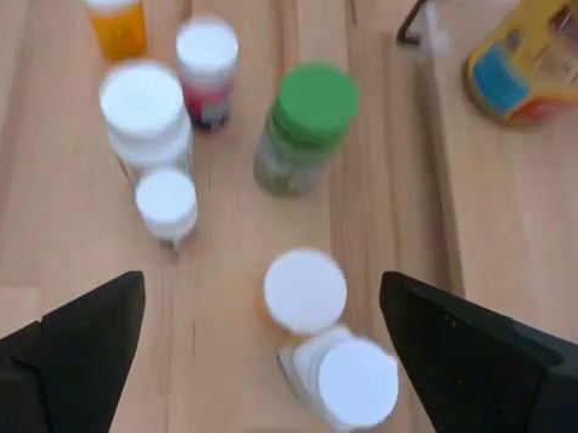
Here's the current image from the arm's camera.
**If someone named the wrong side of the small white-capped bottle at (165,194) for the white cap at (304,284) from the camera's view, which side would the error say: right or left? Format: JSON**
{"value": "left"}

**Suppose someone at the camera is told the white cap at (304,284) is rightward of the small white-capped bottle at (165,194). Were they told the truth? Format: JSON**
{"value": "yes"}

